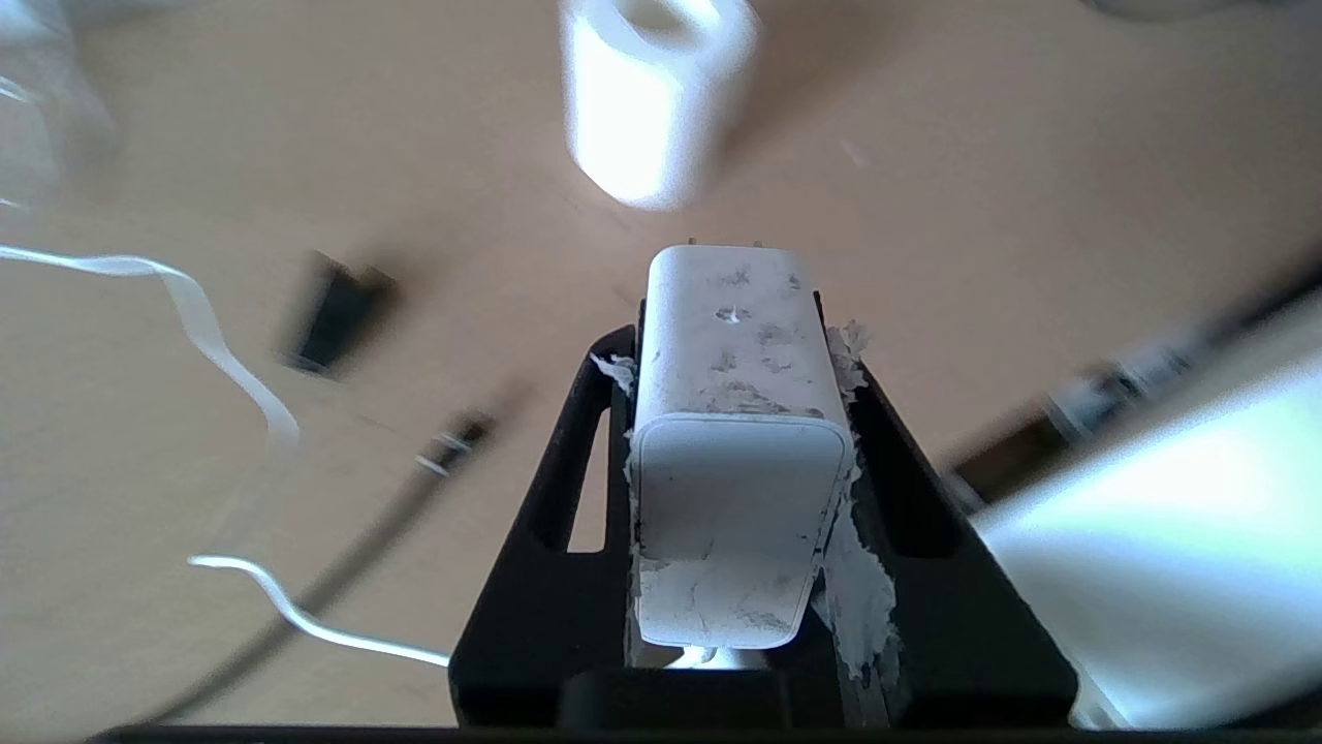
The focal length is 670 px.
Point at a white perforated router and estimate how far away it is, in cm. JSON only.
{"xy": [741, 463], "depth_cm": 9.0}
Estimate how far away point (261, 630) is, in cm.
30.6
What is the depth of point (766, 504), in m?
0.094
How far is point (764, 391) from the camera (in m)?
0.090
